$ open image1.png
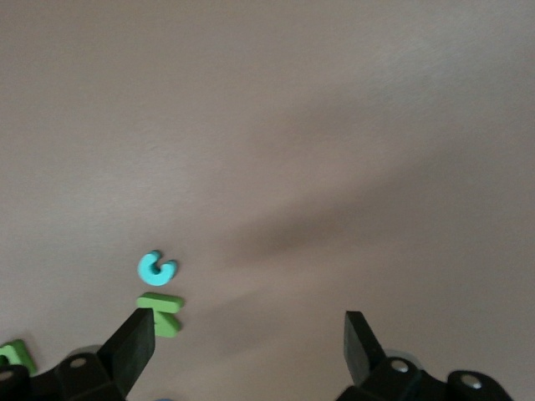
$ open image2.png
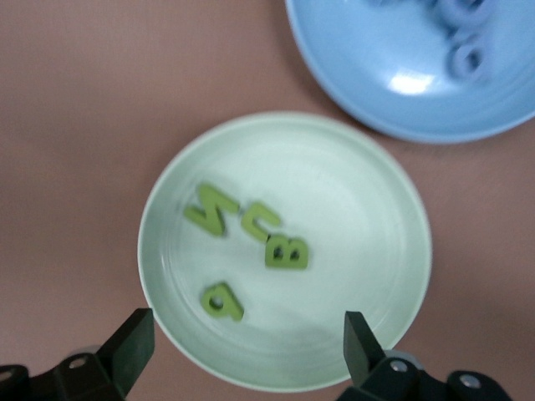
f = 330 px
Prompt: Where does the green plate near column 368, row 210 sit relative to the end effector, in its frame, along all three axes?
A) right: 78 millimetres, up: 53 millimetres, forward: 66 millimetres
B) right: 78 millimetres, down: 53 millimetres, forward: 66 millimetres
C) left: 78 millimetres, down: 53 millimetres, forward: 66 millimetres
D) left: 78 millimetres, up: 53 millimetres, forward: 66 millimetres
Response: A

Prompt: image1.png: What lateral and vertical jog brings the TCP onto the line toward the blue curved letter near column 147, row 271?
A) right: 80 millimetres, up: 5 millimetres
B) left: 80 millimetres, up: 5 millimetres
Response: B

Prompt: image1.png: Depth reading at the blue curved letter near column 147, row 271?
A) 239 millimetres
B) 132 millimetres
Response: A

